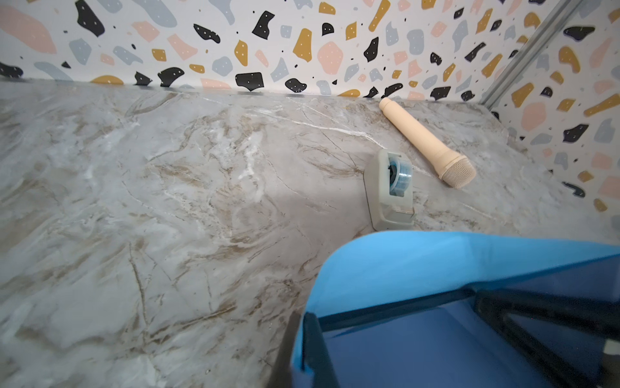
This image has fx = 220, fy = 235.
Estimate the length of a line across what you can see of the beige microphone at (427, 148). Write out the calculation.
Physical size ≈ 20.8 cm
Edge pixels: (384, 114), (470, 181)
Size in pixels = √((470 - 384)² + (181 - 114)²) = 109 px
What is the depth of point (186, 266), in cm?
24.2
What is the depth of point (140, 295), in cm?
21.9
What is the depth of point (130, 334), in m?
0.201
